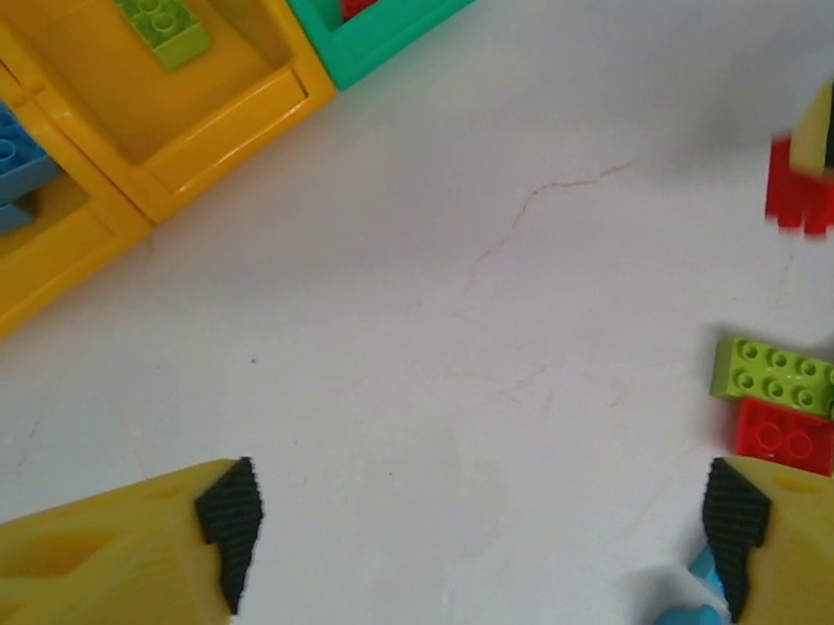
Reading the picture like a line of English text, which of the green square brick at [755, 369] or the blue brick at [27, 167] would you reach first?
the blue brick
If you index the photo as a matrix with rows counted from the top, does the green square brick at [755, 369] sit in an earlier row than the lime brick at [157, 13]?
no
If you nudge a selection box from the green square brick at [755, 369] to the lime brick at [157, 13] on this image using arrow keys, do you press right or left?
left
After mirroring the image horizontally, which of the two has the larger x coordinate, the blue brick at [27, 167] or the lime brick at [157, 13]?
the blue brick
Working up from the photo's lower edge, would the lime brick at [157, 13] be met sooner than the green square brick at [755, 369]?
no
